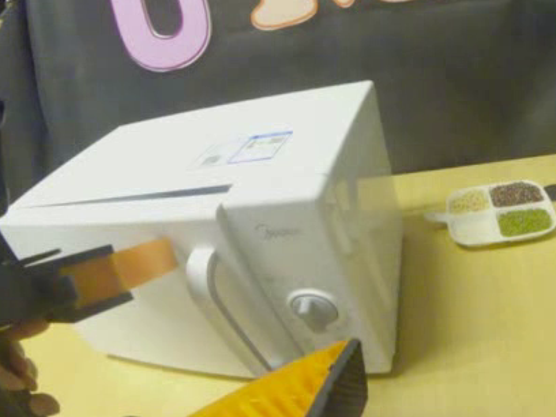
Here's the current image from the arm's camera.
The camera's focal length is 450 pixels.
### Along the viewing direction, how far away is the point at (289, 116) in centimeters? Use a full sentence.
From the viewpoint of this photo, the point at (289, 116) is 46.1 cm away.

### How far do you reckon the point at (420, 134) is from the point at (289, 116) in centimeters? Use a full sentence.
The actual distance between the point at (420, 134) and the point at (289, 116) is close to 34.4 cm.

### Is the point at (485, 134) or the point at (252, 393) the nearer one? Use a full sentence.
For the point at (485, 134) versus the point at (252, 393), closer to the camera is the point at (252, 393).

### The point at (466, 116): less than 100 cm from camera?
yep

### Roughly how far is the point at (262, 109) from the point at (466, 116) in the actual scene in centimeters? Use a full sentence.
The 3D distance between the point at (262, 109) and the point at (466, 116) comes to 36.7 cm.

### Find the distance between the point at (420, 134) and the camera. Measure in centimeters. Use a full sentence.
The z-distance from the camera to the point at (420, 134) is 71.0 cm.

